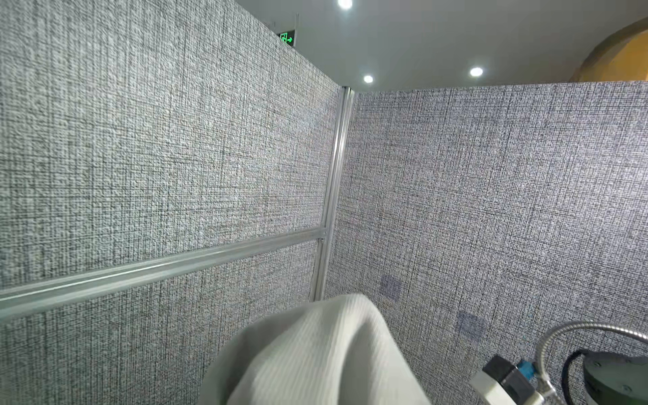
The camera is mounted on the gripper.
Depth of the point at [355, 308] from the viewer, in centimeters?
9.4 cm from the camera.

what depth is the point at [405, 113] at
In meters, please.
The camera is 0.693 m from the point at [405, 113].

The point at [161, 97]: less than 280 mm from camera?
No.

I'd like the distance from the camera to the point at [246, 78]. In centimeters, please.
I'd say 48.7 cm.

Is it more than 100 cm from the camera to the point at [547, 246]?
No.

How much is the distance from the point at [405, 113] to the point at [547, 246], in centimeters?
Roughly 48.4 cm in a straight line.

